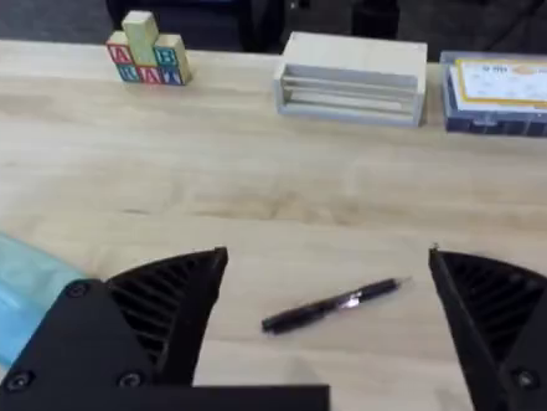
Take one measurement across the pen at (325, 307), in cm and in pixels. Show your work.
Actual size ~ 13.5 cm
Opposite edges: (261, 329), (401, 283)
Apparent size = sqrt((401 - 261)**2 + (329 - 283)**2) = 147 px
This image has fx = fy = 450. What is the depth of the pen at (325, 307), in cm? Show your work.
Depth = focal length * actual size / apparent size = 450 * 13.5 / 147 = 41.3 cm
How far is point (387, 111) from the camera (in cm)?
57.4
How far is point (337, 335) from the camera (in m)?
0.399
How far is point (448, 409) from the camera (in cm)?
36.2
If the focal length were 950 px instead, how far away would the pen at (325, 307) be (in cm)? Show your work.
Depth = focal length * actual size / apparent size = 950 * 13.5 / 147 = 87.2 cm
